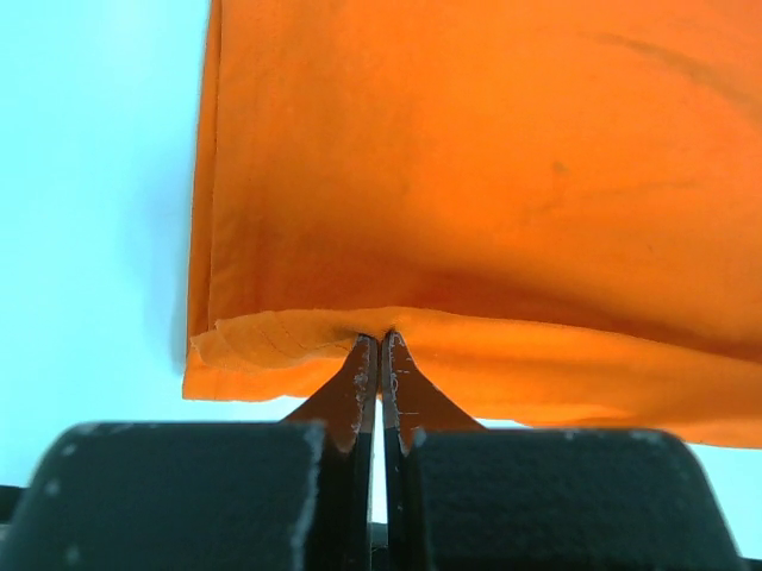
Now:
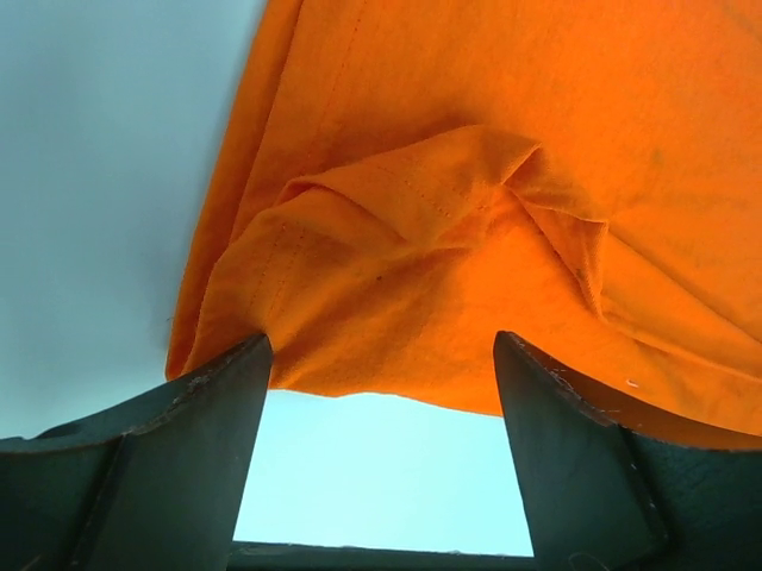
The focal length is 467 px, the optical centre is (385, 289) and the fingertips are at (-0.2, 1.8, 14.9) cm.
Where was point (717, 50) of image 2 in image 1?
[588, 68]
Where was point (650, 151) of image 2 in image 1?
[549, 165]
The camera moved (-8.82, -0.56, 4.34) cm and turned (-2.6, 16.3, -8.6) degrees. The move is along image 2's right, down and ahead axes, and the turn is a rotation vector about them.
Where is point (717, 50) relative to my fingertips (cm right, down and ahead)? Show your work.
In image 1: (588, 68)
Lens distortion: small
Corrected for the turn = (588, 68) rotated by (2.6, -16.3, 8.6) degrees = (476, 83)
Parallax in x = 476 − 717 = -241 px
Pixels from centre = 476 − 385 = 91 px
Depth = (focal length × move right − pixels from centre × move ahead) ÷ parallax = (467 × (-8.82) − 91 × 4.34) ÷ (-241) = (-4118.94 − 394.94) ÷ (-241) = -4513.88 ÷ (-241) = 18.7 cm
Right of the camera ≈ 13.4 cm
Down from the camera ≈ -9.6 cm
Offset = (right, down, depth) − fingertips = (13.4, -9.6, 18.7) − (-0.2, 1.8, 14.9) = (13.6, -11.4, 3.8) cm
Would the fingertips close on that exact spot? no
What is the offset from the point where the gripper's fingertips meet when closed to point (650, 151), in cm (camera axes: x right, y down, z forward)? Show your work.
In image 1: (549, 165)
Lens distortion: small
Corrected for the turn = (549, 165) rotated by (2.6, -16.3, 8.6) degrees = (428, 165)
Parallax in x = 428 − 650 = -222 px
Pixels from centre = 428 − 385 = 43 px
Depth = (focal length × move right − pixels from centre × move ahead) ÷ parallax = (467 × (-8.82) − 43 × 4.34) ÷ (-222) = (-4118.94 − 186.62) ÷ (-222) = -4305.56 ÷ (-222) = 19.4 cm
Right of the camera ≈ 11.2 cm
Down from the camera ≈ -5.8 cm
Offset = (right, down, depth) − fingertips = (11.2, -5.8, 19.4) − (-0.2, 1.8, 14.9) = (11.4, -7.6, 4.5) cm
Would the fingertips close on that exact spot? no
